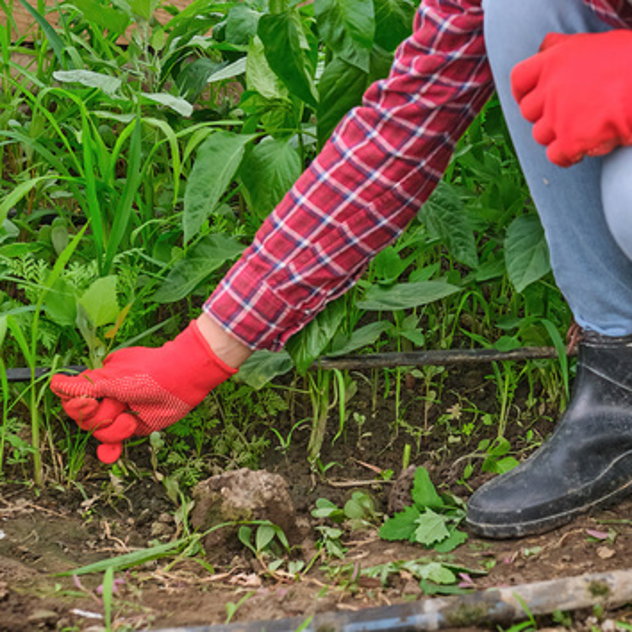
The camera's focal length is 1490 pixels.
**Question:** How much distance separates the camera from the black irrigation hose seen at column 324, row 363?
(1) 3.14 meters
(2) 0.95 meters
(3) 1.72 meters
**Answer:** 3

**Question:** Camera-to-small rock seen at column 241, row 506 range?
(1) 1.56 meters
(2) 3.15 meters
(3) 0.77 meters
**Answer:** 1

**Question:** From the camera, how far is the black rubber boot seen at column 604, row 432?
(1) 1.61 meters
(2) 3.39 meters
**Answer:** 1

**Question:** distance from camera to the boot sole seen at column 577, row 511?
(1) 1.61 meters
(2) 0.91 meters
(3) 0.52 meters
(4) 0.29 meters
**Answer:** 1

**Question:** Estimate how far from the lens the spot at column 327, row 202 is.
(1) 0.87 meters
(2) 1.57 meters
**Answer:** 2

